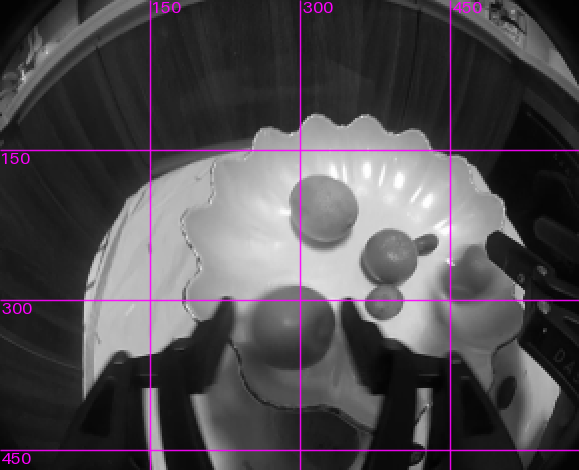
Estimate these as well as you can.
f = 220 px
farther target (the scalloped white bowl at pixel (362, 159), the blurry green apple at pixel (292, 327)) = scalloped white bowl
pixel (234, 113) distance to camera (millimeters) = 358
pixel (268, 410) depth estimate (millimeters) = 127
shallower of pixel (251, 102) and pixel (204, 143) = pixel (251, 102)
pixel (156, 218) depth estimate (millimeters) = 232
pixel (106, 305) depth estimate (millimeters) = 169
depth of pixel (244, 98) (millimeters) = 336
